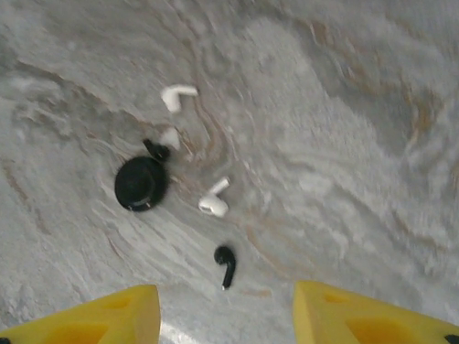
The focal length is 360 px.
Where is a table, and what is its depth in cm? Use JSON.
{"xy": [386, 82], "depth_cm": 25.4}
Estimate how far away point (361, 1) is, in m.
0.272
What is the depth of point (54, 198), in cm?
36.5
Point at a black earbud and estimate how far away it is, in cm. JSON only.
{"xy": [227, 260], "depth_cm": 27.2}
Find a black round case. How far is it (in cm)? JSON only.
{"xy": [141, 183], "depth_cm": 30.3}
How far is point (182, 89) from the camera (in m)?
0.314
